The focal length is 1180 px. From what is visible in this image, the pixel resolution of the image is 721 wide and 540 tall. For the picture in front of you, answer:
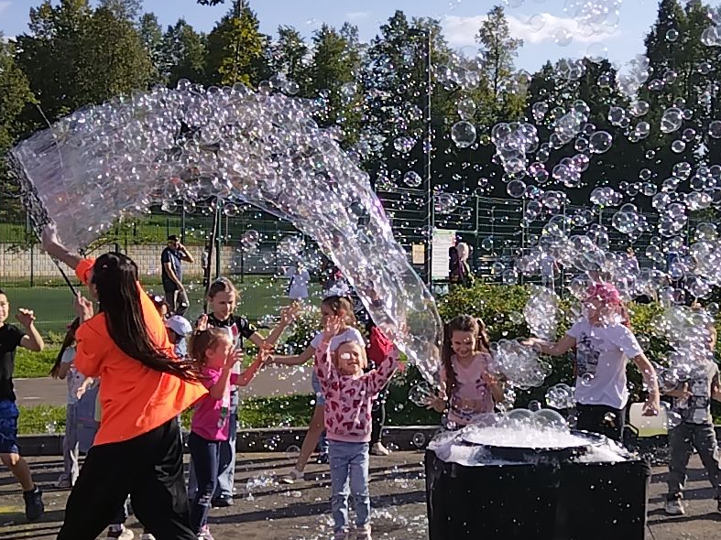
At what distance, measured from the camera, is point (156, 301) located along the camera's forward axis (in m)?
7.75

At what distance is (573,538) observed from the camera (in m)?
5.10

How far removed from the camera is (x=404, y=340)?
752cm

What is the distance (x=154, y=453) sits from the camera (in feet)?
18.4

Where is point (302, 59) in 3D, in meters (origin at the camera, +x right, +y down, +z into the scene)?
(-0.63, -2.32, 13.24)

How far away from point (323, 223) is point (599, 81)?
2.28 m

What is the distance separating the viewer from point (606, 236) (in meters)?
8.13

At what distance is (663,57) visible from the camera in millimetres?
8127

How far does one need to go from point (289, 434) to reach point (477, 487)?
209 inches

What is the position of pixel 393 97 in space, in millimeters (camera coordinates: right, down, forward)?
(256, -1309, 9006)

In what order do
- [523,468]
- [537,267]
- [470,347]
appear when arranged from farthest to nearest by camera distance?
[537,267] > [470,347] > [523,468]

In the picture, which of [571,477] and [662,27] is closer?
[571,477]

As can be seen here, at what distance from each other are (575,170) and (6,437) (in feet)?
12.8

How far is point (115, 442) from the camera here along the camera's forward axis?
219 inches

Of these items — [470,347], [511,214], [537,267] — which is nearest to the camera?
[470,347]

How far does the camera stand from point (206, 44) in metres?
16.5

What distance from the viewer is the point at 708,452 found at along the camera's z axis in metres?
7.43

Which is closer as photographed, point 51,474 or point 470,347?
point 470,347

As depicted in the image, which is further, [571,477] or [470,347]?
[470,347]

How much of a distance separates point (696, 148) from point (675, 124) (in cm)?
25

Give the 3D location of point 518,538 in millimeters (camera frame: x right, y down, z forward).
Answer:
(680, 1160, 5059)

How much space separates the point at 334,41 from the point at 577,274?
219 inches

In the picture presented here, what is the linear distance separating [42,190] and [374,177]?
230 centimetres
